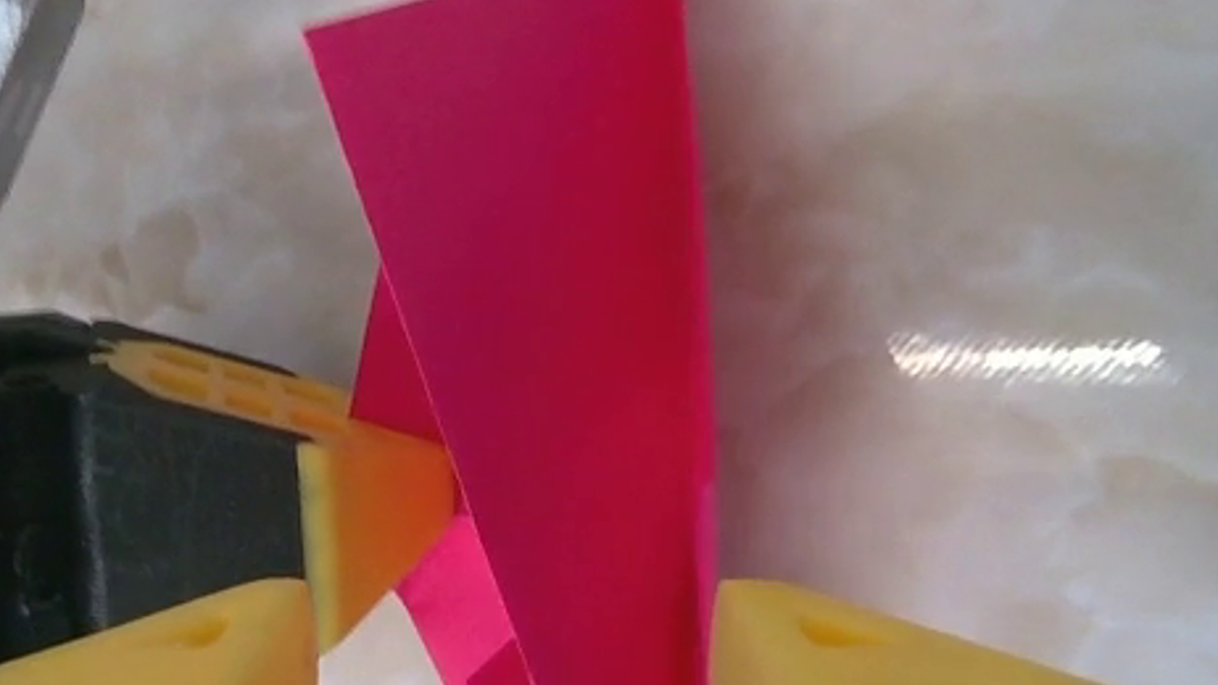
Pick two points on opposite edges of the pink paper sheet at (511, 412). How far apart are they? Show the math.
True span: about 5.3 cm
Edge pixels: (389, 424), (710, 394)
Span in pixels = sqrt((710 - 389)^2 + (424 - 394)^2) = 322 px
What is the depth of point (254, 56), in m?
0.242
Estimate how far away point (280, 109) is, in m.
0.237
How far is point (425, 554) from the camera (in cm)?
17.3
